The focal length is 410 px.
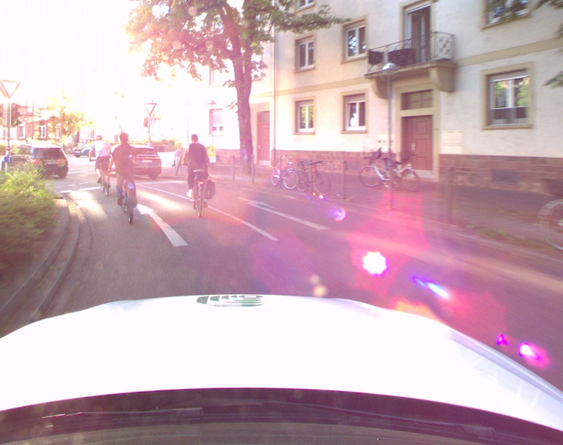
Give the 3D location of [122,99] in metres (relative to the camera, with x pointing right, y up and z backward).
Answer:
(-25.10, 18.63, -58.97)

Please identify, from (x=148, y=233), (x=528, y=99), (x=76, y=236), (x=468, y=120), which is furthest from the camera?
(x=468, y=120)

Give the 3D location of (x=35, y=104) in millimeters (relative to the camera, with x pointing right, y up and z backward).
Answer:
(-29236, 13436, -43194)

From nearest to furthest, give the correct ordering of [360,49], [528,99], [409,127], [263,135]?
[528,99] < [409,127] < [360,49] < [263,135]

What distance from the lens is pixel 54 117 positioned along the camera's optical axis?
1812 inches

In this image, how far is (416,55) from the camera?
15.6 m

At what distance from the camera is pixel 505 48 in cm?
1203

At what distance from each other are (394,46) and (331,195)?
7379 mm

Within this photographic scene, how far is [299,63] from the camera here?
1957 cm

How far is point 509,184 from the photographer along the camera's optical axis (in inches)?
500

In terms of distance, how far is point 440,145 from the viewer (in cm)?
1445

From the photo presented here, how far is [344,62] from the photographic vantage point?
17.2 metres

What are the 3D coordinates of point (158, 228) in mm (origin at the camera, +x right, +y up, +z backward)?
(-2263, -110, -7342)

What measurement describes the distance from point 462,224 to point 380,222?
1.38 metres

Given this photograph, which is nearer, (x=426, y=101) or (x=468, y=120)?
(x=468, y=120)

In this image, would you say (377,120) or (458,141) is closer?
(458,141)

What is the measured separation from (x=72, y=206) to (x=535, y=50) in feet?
41.6

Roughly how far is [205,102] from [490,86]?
16305 millimetres

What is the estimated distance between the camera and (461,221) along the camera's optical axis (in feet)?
26.8

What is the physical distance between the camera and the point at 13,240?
384 centimetres

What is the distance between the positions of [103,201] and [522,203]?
33.9ft

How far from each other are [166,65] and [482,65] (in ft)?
47.3

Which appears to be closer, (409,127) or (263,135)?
(409,127)
